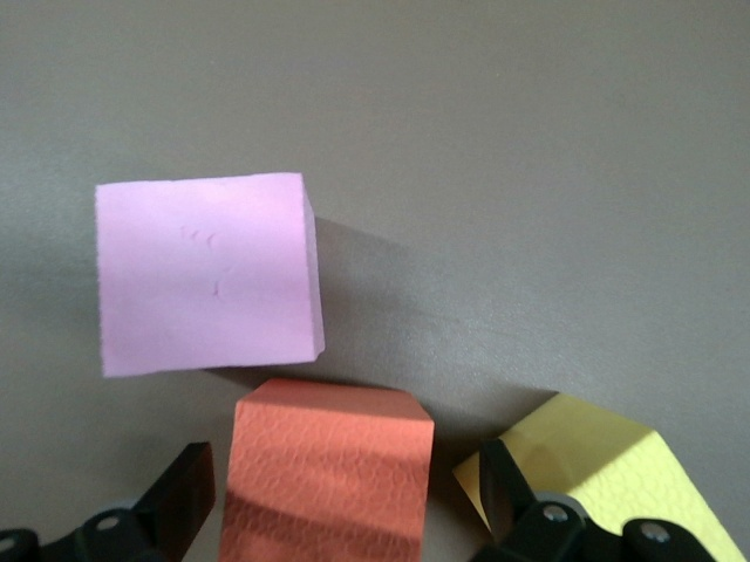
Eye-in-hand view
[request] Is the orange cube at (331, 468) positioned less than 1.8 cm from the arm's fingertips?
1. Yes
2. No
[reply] 2
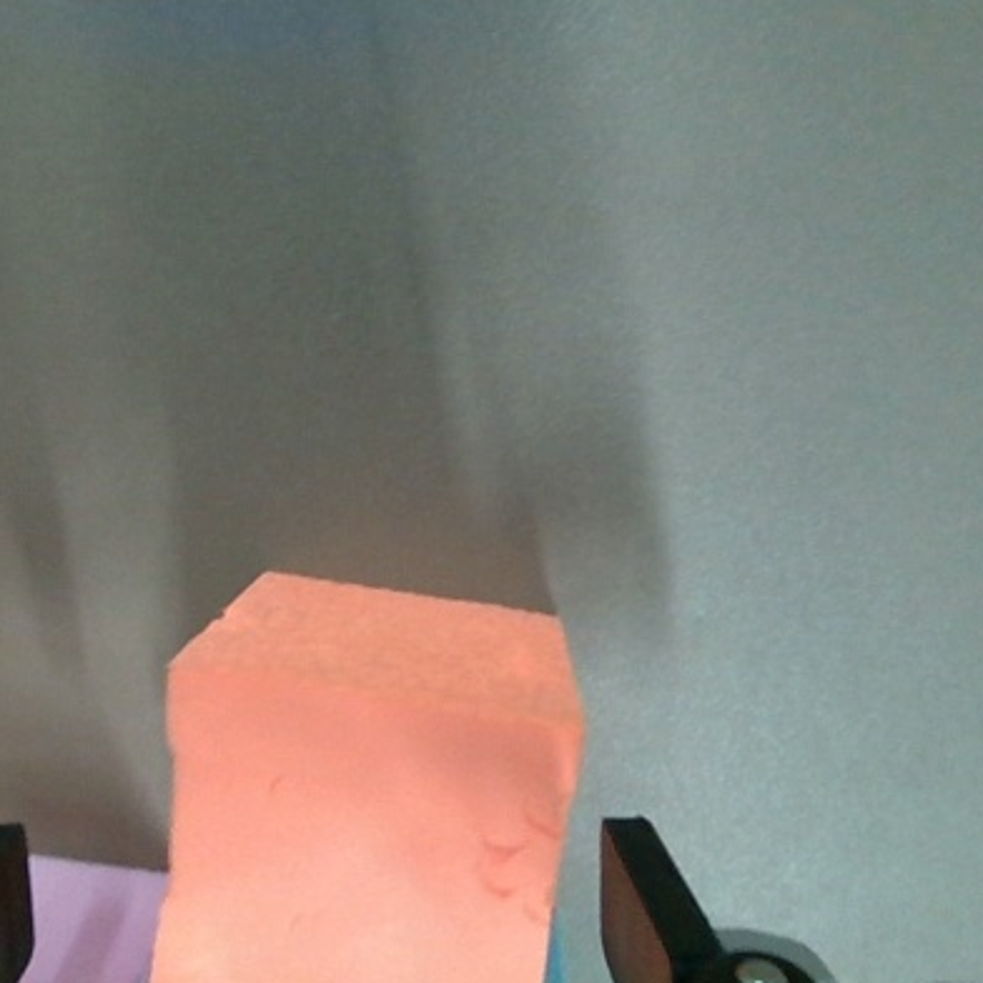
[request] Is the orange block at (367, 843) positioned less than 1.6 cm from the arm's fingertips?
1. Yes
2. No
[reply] 2
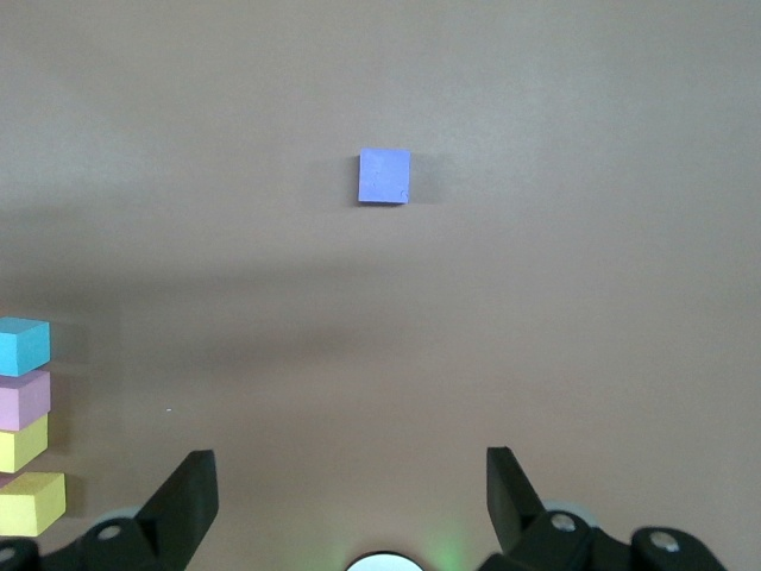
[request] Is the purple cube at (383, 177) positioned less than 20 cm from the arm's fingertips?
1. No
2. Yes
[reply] 1
